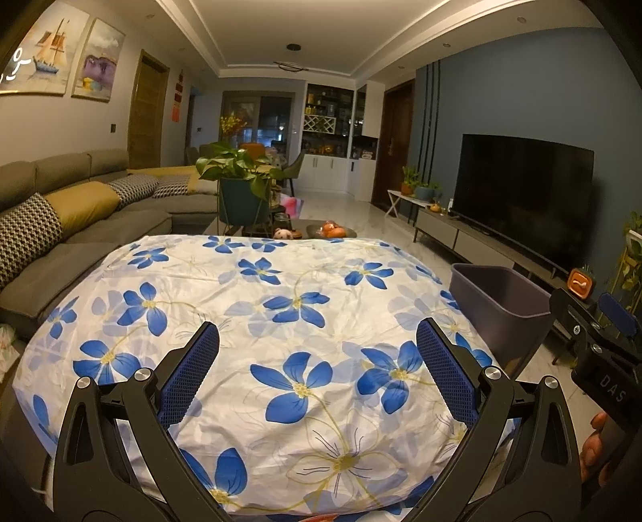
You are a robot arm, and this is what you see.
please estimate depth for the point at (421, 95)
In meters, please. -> approximately 2.733 meters
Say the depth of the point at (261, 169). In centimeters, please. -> approximately 69.9 centimeters
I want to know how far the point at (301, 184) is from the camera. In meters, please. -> approximately 4.984 meters
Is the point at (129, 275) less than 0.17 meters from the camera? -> no
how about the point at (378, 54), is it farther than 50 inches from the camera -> yes
